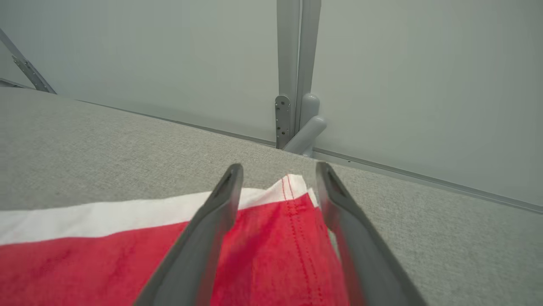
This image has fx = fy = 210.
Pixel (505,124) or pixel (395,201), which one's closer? pixel (395,201)
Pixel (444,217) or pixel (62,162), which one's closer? pixel (444,217)
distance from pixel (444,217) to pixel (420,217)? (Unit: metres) 0.019 m
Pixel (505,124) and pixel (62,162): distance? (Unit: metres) 0.553 m
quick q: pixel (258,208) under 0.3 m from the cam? yes
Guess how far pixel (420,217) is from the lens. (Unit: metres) 0.156 m
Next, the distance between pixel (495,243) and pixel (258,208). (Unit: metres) 0.176 m
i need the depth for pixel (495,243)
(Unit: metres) 0.144 m
